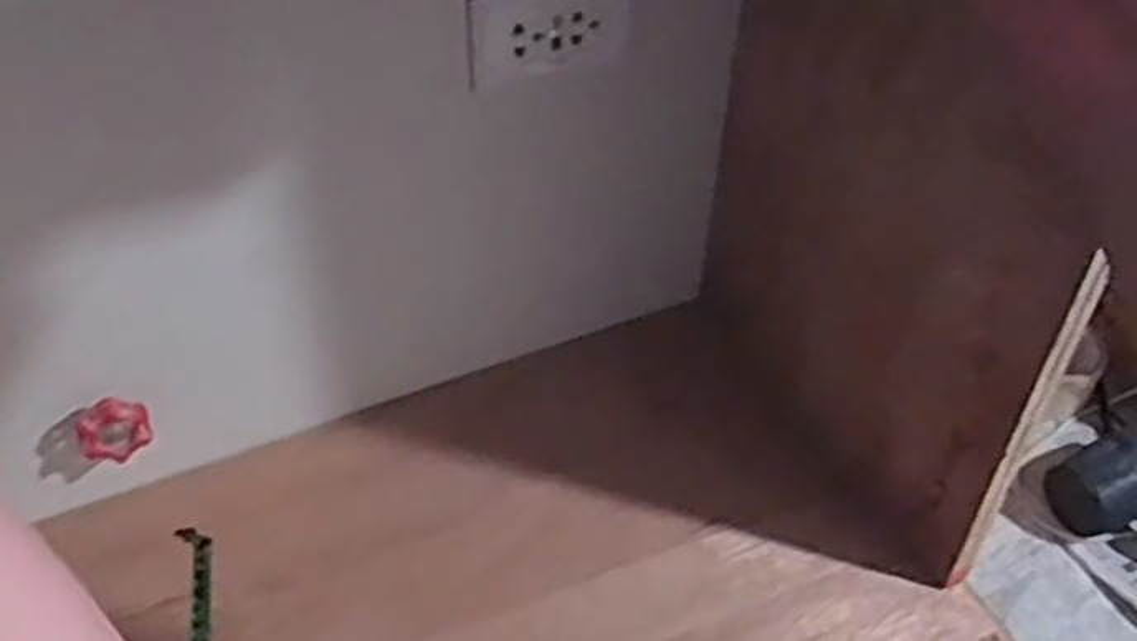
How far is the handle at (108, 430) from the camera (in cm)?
77.8
